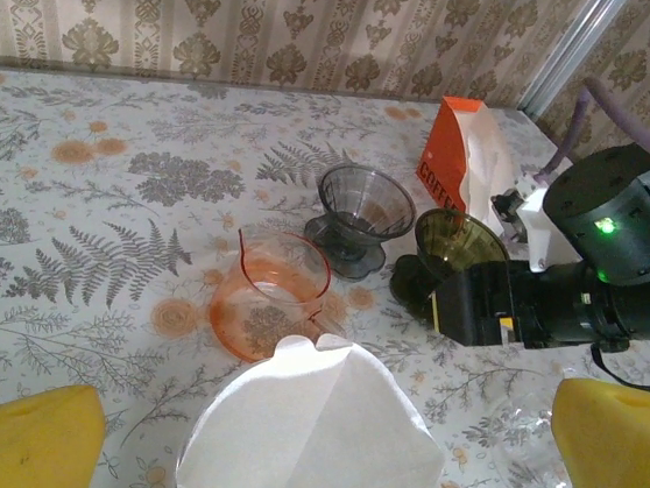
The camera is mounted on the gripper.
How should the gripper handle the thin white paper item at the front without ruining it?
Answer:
Pinch it gently by its edge with light force, so the paper doesn't crumple or tear.
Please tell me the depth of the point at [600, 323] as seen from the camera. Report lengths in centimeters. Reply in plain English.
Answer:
The point at [600, 323] has a depth from the camera of 28.6 cm.
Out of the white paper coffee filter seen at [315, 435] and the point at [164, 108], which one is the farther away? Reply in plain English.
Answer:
Of the white paper coffee filter seen at [315, 435] and the point at [164, 108], the one farther from the camera is the point at [164, 108].
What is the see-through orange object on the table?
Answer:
It is a transparent orange jug with a pouring spout.
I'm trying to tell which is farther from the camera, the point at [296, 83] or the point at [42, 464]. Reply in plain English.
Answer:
Comparing the point at [42, 464] and the point at [296, 83], the more distant object is the point at [296, 83].
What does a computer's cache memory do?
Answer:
It keeps frequently used data close to the processor so it can be reached faster.
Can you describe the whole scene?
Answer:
A table with a fern and flower patterned cover stands against a wall with ornate patterned wallpaper. On it are clear tinted coffee-making items, white paper, and an orange and white packet. A black robotic device with a green light reaches in from the right, and yellow gripper fingertips show at the lower corners.
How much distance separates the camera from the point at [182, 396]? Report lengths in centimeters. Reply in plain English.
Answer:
The distance between the lens and the point at [182, 396] is 36.0 cm.
